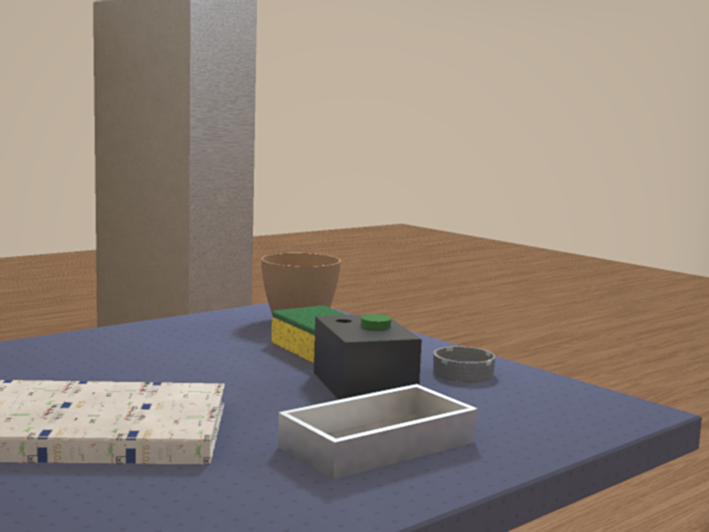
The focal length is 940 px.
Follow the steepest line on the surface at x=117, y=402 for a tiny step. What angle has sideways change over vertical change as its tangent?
~90 deg

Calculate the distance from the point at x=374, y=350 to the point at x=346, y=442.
~153 mm

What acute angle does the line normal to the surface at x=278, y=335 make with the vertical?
~90 deg

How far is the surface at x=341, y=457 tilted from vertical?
~0 deg

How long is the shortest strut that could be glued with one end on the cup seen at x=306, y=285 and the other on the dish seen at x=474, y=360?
~167 mm

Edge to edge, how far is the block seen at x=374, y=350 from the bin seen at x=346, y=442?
~36 mm

